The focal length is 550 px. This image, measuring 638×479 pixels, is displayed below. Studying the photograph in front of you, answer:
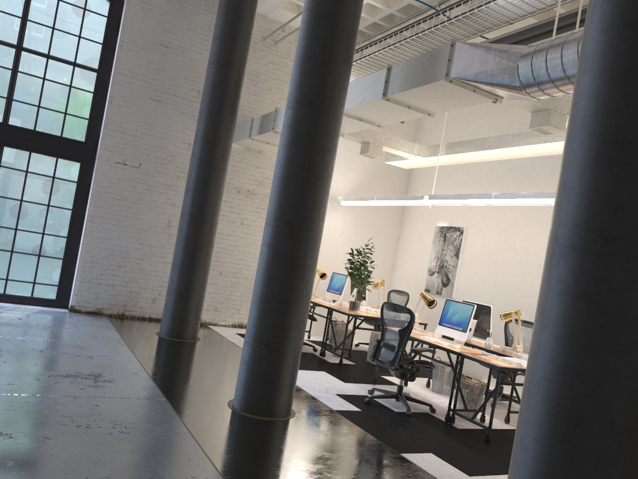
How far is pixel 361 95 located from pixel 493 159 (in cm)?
260

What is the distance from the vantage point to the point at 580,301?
6.85ft

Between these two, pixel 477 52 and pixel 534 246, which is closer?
pixel 477 52

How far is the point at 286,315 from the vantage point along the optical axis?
4726 mm

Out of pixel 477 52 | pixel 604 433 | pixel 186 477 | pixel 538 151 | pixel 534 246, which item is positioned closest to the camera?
pixel 604 433

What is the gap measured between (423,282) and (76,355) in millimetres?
6100

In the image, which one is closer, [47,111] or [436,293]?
[47,111]

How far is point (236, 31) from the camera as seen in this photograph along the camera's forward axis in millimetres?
7508

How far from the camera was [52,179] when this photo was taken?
8.15 metres

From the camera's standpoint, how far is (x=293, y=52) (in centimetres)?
946

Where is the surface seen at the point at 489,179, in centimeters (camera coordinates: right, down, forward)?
(274, -110, 889)

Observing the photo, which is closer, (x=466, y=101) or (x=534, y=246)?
(x=466, y=101)

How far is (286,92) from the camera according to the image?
945 centimetres

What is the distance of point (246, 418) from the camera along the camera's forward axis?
4.61m

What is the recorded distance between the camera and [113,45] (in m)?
8.35

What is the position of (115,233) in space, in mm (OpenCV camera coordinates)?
(-3060, -217, 8311)

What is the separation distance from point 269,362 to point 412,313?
5.57 ft

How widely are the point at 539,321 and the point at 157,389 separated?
3.73 m

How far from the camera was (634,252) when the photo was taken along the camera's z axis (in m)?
2.01

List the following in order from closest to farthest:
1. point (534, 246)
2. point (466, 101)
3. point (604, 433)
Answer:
point (604, 433) → point (466, 101) → point (534, 246)

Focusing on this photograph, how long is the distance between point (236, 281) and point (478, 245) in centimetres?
401

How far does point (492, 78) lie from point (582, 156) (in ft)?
6.94

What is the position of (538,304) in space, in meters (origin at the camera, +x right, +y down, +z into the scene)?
(0.92, 0.24, 2.32)
